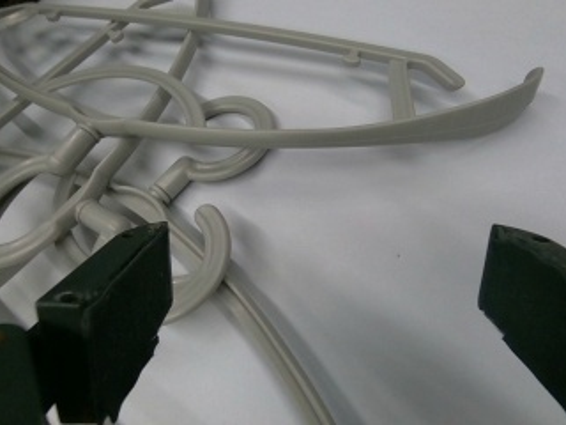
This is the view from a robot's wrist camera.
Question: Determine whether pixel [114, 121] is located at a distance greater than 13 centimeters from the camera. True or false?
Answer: true

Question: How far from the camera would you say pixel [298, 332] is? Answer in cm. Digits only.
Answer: 16.7

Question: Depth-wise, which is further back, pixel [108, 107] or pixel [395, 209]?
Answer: pixel [108, 107]

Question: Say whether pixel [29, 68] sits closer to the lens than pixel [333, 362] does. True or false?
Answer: false

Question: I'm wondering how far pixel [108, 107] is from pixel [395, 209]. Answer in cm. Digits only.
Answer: 20.1

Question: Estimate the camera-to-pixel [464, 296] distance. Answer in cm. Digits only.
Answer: 16.2

